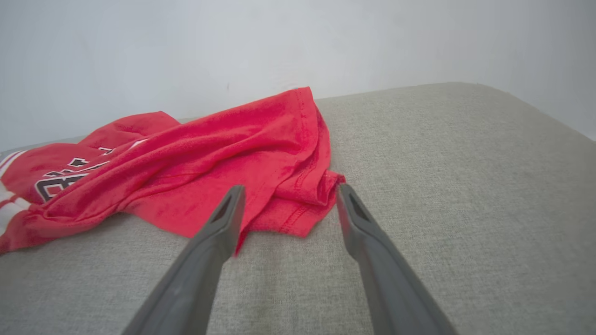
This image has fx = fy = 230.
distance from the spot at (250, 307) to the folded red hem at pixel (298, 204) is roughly 7.5 cm
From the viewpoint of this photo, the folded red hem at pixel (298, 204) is 17.3 cm away.
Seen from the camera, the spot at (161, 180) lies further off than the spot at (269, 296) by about 5.5 cm.
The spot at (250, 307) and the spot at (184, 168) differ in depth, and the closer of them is the spot at (250, 307).
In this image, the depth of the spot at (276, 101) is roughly 25.4 cm.
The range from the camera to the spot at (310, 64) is 47.5 cm.
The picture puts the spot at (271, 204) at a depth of 17.4 cm.
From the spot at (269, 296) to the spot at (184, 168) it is 13.2 cm.
